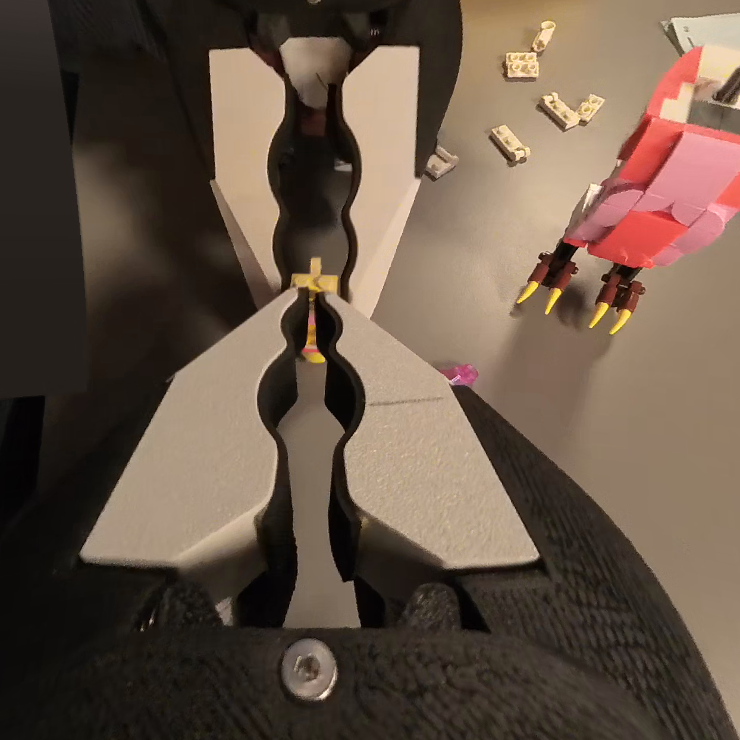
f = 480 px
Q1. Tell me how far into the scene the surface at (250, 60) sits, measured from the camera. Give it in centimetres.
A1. 14.5 centimetres.

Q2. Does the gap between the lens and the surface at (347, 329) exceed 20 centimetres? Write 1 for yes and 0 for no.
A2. 0

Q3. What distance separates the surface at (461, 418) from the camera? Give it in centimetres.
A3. 9.1 centimetres.

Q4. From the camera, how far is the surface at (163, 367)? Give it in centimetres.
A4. 19.3 centimetres.

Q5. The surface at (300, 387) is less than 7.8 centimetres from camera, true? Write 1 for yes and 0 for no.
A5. 0

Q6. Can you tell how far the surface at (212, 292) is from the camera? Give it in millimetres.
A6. 207 millimetres.

